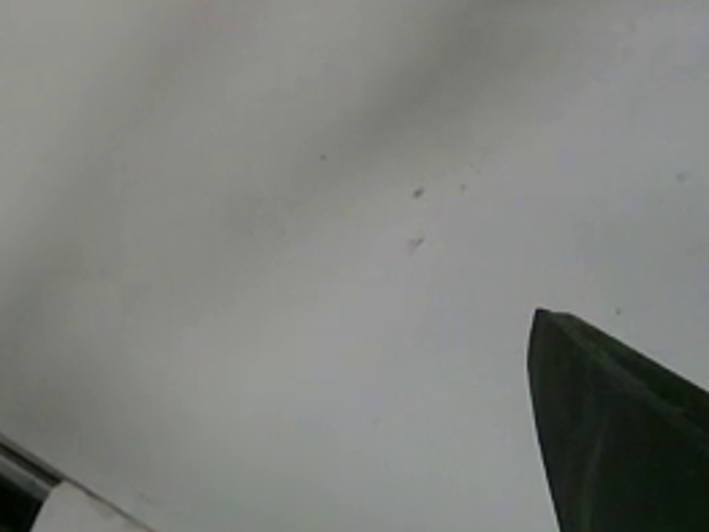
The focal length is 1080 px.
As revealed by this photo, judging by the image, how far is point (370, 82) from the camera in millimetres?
579

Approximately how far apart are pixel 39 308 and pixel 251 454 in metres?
0.210

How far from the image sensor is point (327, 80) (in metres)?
0.598

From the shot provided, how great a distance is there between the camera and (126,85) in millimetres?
701

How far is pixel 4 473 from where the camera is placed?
62.5 centimetres

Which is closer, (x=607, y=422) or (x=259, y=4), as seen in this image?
(x=607, y=422)

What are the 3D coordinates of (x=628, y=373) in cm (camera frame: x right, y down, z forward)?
(2.9, 1.1, 12.0)

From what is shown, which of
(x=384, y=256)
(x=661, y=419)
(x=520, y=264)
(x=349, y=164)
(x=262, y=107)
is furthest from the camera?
(x=262, y=107)

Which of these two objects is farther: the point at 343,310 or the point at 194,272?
the point at 194,272

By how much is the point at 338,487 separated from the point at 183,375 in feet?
0.401

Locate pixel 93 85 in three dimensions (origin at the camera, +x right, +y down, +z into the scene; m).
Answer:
(-0.179, -0.124, 0.721)

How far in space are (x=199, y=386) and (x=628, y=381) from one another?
1.534ft

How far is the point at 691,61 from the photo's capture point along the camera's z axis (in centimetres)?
47.8

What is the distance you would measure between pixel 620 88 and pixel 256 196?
20.7cm

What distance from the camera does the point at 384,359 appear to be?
510 millimetres

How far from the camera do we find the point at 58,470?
1.982ft

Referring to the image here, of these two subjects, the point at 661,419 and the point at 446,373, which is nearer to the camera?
the point at 661,419

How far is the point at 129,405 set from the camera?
1.935ft

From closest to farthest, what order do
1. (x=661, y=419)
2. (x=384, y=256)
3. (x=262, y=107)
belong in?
(x=661, y=419) → (x=384, y=256) → (x=262, y=107)

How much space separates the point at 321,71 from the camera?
60.2 centimetres

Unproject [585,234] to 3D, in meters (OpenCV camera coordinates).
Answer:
(0.099, -0.014, 0.476)

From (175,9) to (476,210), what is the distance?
29.8 centimetres

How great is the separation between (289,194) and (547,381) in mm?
444
